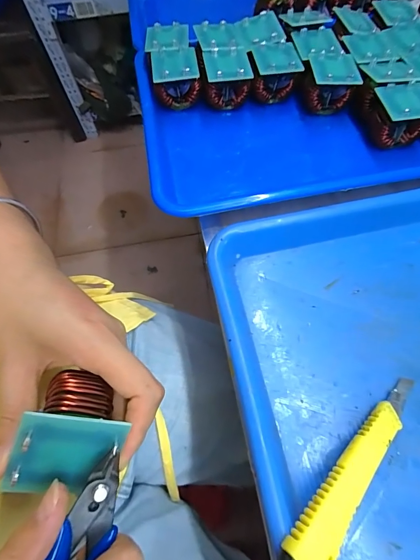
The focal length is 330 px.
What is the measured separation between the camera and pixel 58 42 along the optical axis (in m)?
1.112

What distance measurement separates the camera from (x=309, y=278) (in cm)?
25.8

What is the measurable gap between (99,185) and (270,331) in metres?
1.290

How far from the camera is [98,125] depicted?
141.0cm

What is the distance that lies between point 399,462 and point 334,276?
130mm

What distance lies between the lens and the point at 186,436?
338 mm

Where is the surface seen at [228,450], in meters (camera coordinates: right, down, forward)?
(0.019, 0.177, 0.346)

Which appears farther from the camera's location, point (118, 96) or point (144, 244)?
point (118, 96)

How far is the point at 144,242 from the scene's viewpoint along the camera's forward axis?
3.908 feet

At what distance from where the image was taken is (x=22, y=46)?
115.1cm

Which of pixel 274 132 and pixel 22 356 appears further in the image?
pixel 274 132

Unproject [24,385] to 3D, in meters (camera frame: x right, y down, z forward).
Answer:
(-0.090, 0.051, 0.163)

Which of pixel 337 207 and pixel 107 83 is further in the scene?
pixel 107 83

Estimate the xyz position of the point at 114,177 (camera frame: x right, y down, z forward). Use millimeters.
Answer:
(-385, -420, 1330)

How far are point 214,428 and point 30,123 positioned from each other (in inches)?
65.83

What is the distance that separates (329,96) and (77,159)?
1353 mm

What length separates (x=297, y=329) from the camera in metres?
0.241

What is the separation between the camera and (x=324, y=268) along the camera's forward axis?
0.261 meters

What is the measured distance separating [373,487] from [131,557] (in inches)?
5.55

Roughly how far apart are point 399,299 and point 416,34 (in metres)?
0.292

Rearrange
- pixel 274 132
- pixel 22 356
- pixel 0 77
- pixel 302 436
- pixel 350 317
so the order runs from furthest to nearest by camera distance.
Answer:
pixel 0 77
pixel 274 132
pixel 350 317
pixel 302 436
pixel 22 356

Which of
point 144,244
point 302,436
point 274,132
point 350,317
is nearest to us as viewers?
point 302,436

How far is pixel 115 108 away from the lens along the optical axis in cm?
136.7
